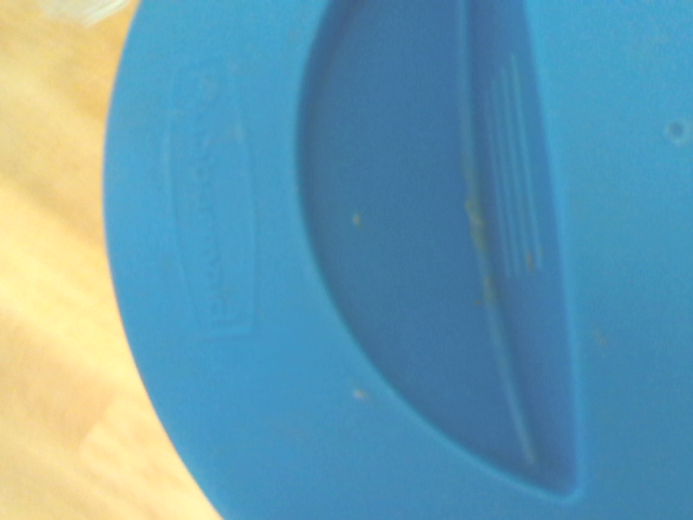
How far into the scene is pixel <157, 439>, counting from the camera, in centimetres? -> 38.8 centimetres.
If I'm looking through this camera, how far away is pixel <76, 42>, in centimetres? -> 37.3 centimetres.
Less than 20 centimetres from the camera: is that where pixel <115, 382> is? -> No.
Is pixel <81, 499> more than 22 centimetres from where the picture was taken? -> Yes.
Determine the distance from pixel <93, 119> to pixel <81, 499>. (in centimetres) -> 21.7 centimetres.
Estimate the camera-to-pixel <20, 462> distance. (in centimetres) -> 37.4 centimetres.
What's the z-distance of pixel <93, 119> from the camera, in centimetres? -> 37.7 centimetres.
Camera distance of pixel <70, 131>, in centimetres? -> 37.5 centimetres.
